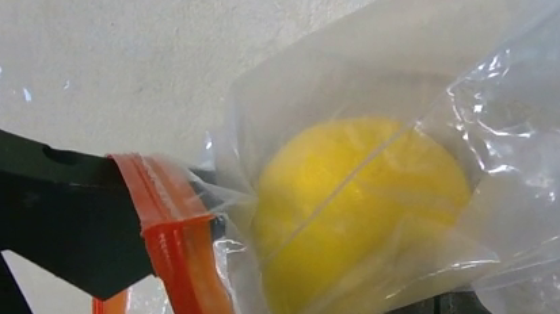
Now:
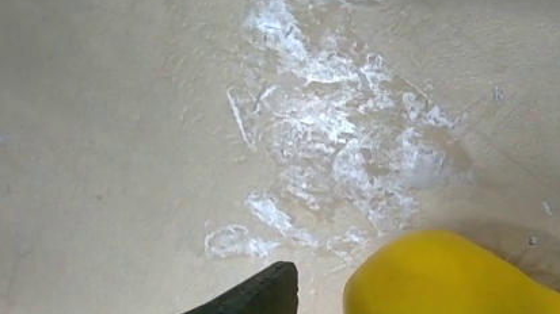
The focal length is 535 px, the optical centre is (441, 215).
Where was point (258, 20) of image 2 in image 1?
out of view
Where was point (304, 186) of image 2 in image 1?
out of view
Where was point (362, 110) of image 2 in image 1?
out of view
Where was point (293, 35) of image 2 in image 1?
out of view
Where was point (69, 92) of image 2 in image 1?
out of view
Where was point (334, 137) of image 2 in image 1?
out of view
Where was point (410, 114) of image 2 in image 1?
out of view
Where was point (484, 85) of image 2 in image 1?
out of view
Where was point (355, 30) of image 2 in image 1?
out of view
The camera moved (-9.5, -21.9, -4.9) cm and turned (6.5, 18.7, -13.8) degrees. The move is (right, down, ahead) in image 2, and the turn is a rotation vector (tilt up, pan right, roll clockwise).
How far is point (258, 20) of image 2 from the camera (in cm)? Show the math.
In image 1: out of view, so can't triangulate
Depth ≈ 19.8 cm
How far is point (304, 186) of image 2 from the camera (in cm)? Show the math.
In image 1: out of view, so can't triangulate
Depth ≈ 20.7 cm
